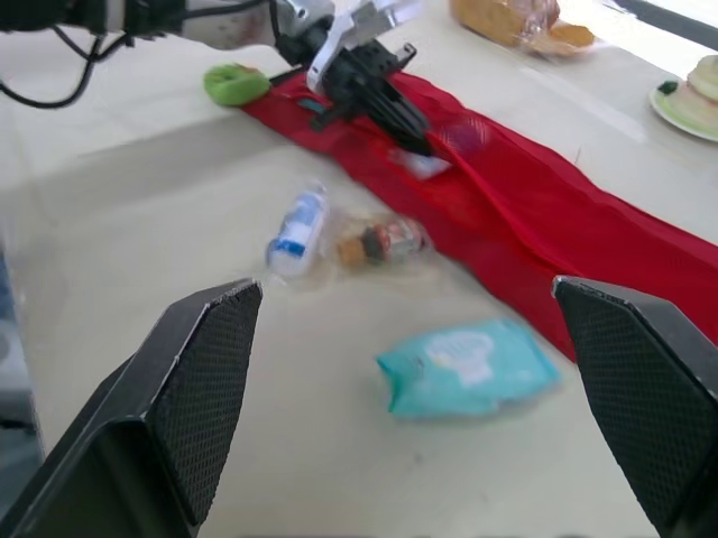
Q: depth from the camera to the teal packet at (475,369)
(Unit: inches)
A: around 9.9 in
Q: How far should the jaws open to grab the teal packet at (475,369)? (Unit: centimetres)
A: around 5.0 cm
